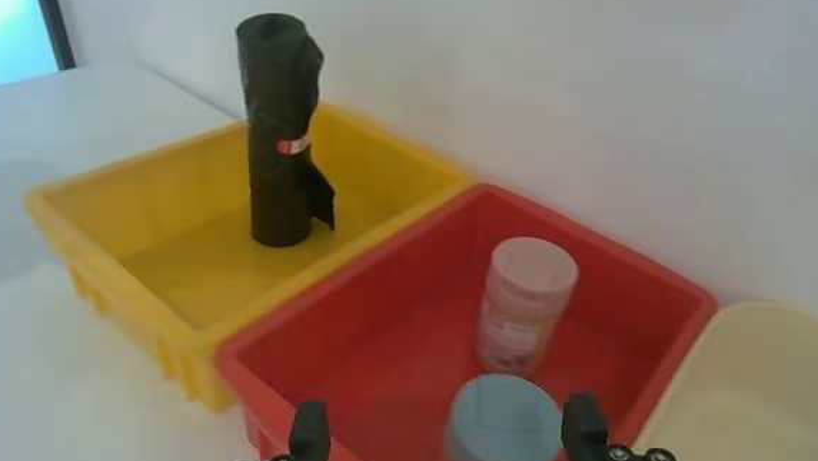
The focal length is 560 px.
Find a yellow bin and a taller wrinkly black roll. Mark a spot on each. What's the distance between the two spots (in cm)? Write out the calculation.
Yellow bin: at (149, 229), depth: about 41.3 cm
Taller wrinkly black roll: at (292, 193), depth: about 40.3 cm
Gap in the image plane: about 11.1 cm
Depth gap = 41.3 - 40.3 = 1.0 cm
Distance = sqrt(gap in the image plane^2 + depth gap^2) = sqrt(11.1^2 + 1.0^2) = 11.1 cm
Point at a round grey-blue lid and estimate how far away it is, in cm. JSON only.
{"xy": [504, 424], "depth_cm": 23.6}
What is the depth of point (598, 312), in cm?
39.3
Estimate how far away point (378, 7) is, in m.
0.427
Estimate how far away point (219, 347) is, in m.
0.268
